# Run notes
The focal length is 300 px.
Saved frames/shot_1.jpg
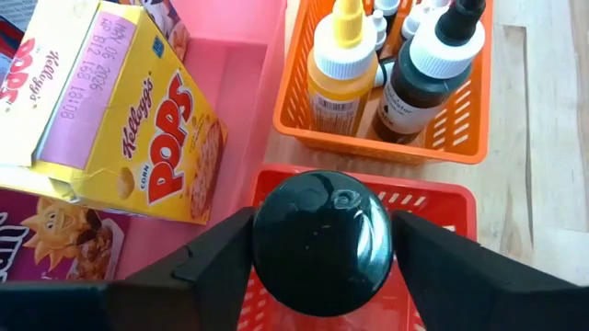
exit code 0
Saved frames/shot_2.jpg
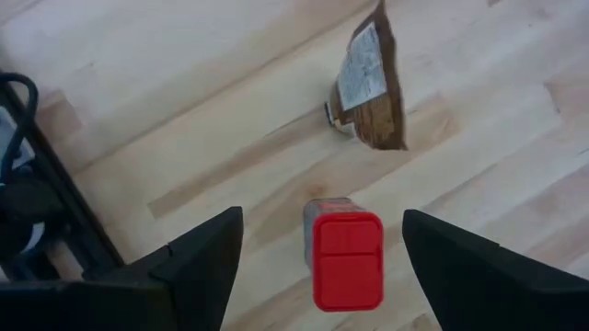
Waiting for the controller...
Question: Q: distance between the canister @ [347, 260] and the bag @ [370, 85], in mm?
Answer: 114 mm

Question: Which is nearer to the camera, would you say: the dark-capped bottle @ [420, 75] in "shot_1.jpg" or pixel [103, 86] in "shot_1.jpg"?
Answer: pixel [103, 86] in "shot_1.jpg"

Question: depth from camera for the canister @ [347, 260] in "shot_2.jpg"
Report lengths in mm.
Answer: 200 mm

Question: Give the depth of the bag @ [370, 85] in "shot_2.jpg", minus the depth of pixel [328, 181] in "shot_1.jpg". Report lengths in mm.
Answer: 81 mm

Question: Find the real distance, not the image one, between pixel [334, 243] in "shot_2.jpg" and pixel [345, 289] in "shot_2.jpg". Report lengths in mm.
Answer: 32 mm

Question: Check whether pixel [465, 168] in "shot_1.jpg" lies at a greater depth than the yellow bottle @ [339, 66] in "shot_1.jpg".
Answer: yep

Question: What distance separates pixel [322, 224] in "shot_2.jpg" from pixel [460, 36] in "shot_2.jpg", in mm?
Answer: 226 mm

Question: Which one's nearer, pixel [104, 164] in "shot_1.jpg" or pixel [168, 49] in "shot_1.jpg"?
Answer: pixel [104, 164] in "shot_1.jpg"

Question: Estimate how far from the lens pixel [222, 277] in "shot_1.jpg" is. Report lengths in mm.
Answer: 72 mm

